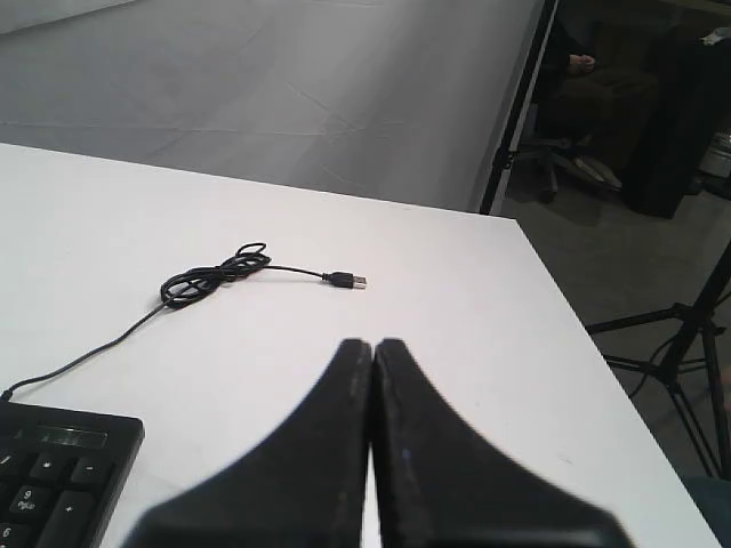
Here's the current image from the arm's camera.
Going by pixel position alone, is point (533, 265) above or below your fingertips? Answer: above
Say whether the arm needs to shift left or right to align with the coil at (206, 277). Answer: left
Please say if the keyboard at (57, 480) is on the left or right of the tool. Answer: left
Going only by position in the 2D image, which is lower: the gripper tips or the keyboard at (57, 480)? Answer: the keyboard at (57, 480)
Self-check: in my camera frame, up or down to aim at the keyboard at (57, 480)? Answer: down
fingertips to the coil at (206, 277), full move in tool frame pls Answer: 0.116 m to the left; 0.091 m down; 0.286 m forward
